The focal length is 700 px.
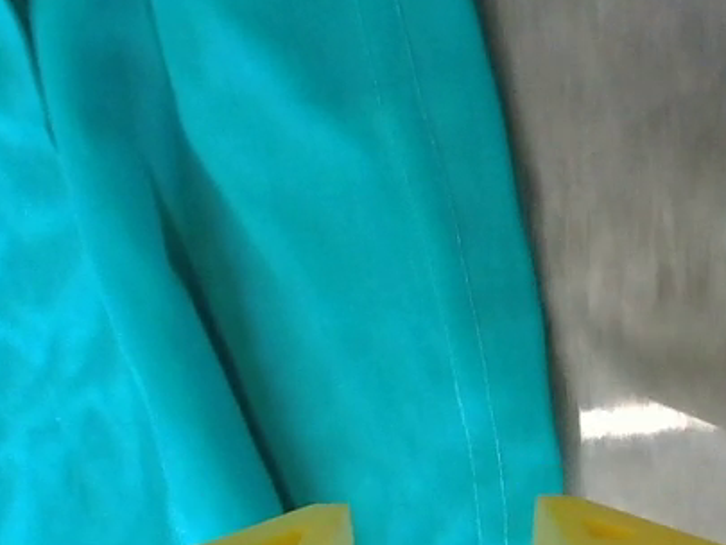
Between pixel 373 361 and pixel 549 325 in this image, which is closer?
pixel 549 325

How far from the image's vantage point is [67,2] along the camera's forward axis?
0.13 m

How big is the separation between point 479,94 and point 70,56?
3.06 inches

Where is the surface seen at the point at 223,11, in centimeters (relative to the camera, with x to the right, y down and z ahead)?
(-2.1, -3.9, 10.6)

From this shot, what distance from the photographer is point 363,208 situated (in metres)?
0.11

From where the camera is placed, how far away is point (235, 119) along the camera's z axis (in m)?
0.12

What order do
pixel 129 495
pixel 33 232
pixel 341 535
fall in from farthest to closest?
pixel 129 495
pixel 33 232
pixel 341 535

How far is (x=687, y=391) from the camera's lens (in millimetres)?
95

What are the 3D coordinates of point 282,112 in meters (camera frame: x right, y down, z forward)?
(-0.012, -0.025, 0.109)

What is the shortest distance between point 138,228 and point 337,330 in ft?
0.14

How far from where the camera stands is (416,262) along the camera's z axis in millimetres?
110

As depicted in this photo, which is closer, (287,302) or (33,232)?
(287,302)

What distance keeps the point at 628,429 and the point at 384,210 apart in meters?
0.05

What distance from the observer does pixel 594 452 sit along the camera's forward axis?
0.11 metres

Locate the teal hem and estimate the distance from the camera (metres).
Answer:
[434, 375], 0.119 metres

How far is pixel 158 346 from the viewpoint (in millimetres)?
141

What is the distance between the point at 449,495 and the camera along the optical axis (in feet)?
0.42
